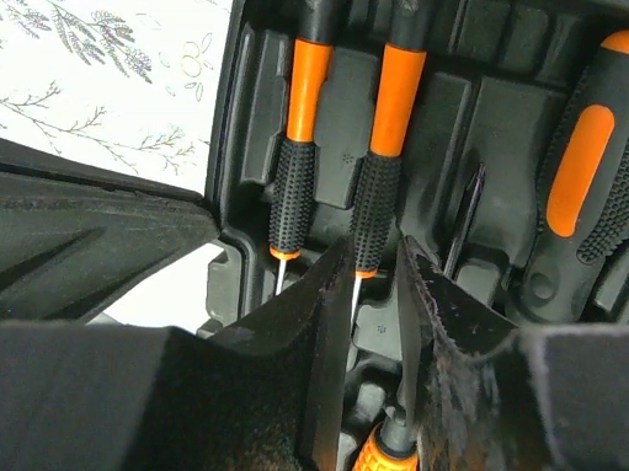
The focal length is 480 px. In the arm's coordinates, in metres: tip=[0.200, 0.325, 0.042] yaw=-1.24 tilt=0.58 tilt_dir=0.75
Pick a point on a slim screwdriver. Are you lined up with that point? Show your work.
Slim screwdriver: at (321, 7)
Where the gripper would land: (384, 231)
Gap right in the picture: about -0.018 m
Gap up in the picture: about 0.070 m
Picture right, in the arm's axes = (cos(yaw), sin(yaw)) = (cos(-1.24), sin(-1.24)) = (0.325, -0.946)
Picture up, in the arm's axes = (-sin(yaw), cos(yaw)) = (0.946, 0.325)
Move = gap right * picture right + gap up * picture up = -0.018 * (0.325, -0.946) + 0.070 * (0.946, 0.325) = (0.060, 0.040) m
New position = tip + move = (0.200, 0.325) + (0.060, 0.040) = (0.260, 0.365) m
Length of the move = sqrt(0.060^2 + 0.040^2) = 0.072 m
Lined up (within 0.02 m)? 0.072 >= 0.02, so no
